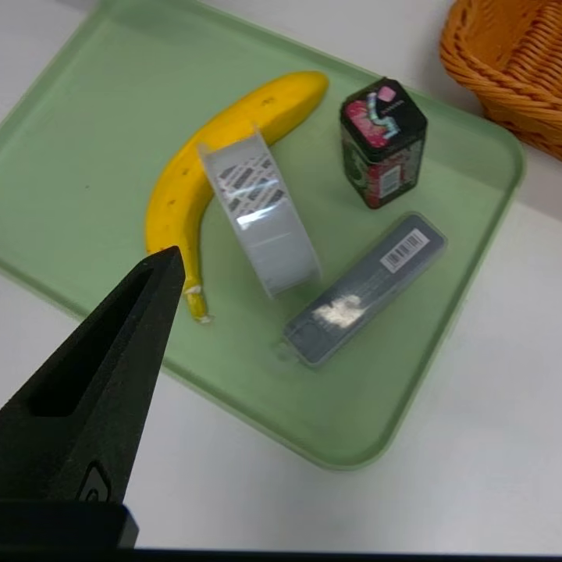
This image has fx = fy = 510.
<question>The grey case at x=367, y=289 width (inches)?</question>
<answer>1.4 in</answer>
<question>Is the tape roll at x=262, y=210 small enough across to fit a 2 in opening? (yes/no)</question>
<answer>yes</answer>
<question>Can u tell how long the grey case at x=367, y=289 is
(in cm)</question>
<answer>12.6 cm</answer>
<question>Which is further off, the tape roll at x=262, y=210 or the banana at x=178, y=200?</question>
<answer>the banana</answer>
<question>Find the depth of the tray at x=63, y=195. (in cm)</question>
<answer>38.9 cm</answer>
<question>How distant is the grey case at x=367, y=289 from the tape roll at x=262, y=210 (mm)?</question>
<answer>100 mm</answer>
